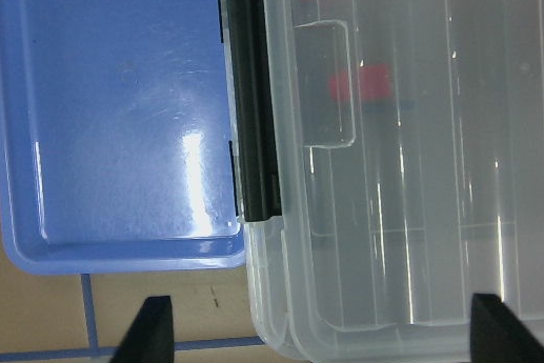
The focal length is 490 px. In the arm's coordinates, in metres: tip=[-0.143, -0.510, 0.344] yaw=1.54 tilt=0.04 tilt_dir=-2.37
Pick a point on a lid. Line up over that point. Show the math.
Lid: at (105, 48)
Going straight down, the gripper lands at: (309, 155)
Gap right in the image ≈ -0.210 m
Gap up in the image ≈ 0.113 m
Image right, in the arm's axes = (cos(yaw), sin(yaw)) = (cos(1.54), sin(1.54)) = (0.031, 1.000)
Image up, in the arm's axes = (-sin(yaw), cos(yaw)) = (-1.000, 0.031)
Move = gap right · image right + gap up · image up = -0.210 · (0.031, 1.000) + 0.113 · (-1.000, 0.031) = (-0.120, -0.206) m
Goal = tip + move = (-0.143, -0.510) + (-0.120, -0.206) = (-0.263, -0.716) m
Length of the move = √((-0.120)² + (-0.206)²) = 0.238 m
Lined up to begin with (within 0.02 m)? 0.238 ≥ 0.02, so no
